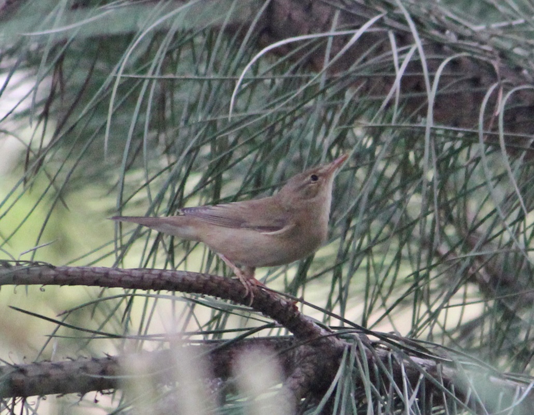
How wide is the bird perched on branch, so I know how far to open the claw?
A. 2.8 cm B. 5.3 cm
B
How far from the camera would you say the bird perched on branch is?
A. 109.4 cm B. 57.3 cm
B
